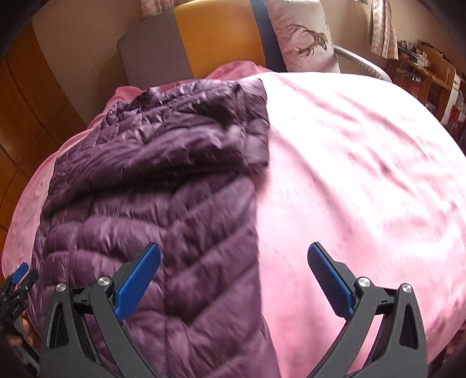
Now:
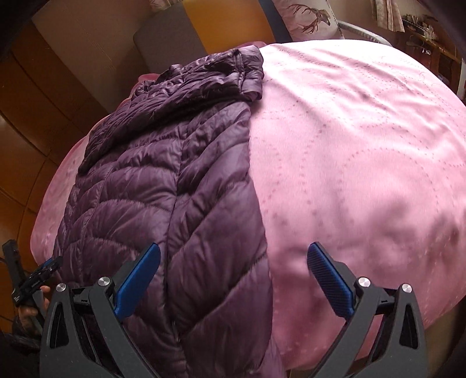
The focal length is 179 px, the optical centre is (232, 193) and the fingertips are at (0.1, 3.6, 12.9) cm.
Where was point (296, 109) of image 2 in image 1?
[313, 193]
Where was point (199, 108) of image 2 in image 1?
[183, 175]
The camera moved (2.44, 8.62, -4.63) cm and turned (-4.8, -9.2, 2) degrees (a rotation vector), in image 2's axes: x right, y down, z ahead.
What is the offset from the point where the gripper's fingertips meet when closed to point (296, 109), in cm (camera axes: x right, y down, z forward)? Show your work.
Match in image 1: (313, 193)
Lens distortion: too large to triangulate
Estimated depth ≈ 19.0 cm
Right of the camera ≈ 7.8 cm
Down from the camera ≈ -10.2 cm
Offset = (right, down, depth) - fingertips = (7.8, -10.2, 19.0) - (0.1, 3.6, 12.9) = (7.7, -13.8, 6.1) cm
Is that point where the fingertips would close? no
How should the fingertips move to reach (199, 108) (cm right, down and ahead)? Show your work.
Match in image 1: (183, 175)
Lens distortion: too large to triangulate
Estimated depth ≈ 22.4 cm
Right of the camera ≈ -4.5 cm
Down from the camera ≈ -11.8 cm
Offset = (right, down, depth) - fingertips = (-4.5, -11.8, 22.4) - (0.1, 3.6, 12.9) = (-4.6, -15.4, 9.5) cm
Is that point where the fingertips would close? no
